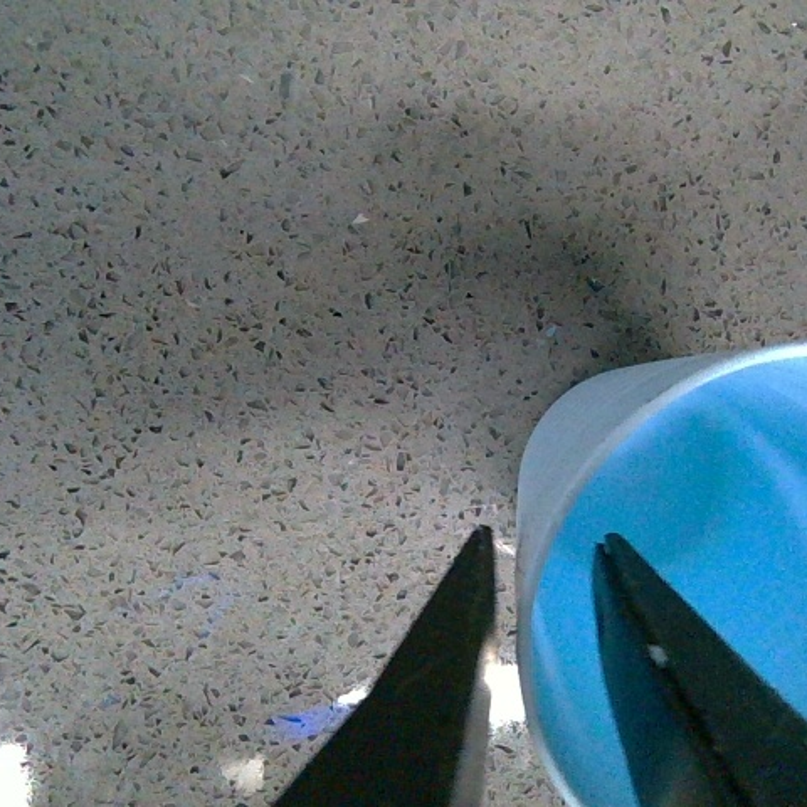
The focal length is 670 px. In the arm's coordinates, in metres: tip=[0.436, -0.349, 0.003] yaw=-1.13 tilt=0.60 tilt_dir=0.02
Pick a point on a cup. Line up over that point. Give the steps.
Cup: at (789, 555)
Spot straight below the gripper: (444, 505)
Gap right in the picture ≈ 0.065 m
Gap up in the picture ≈ -0.007 m
Picture right, in the arm's axes = (cos(yaw), sin(yaw)) = (cos(-1.13), sin(-1.13)) = (0.427, -0.904)
Picture up, in the arm's axes = (-sin(yaw), cos(yaw)) = (0.904, 0.427)
Move = gap right × picture right + gap up × picture up = 0.065 × (0.427, -0.904) + (-0.007) × (0.904, 0.427) = (0.021, -0.062) m
Goal = tip + move = (0.436, -0.349) + (0.021, -0.062) = (0.457, -0.411) m
Length of the move = √(0.021² + (-0.062)²) = 0.065 m
Lined up to begin with (within 0.02 m)? 0.065 ≥ 0.02, so no
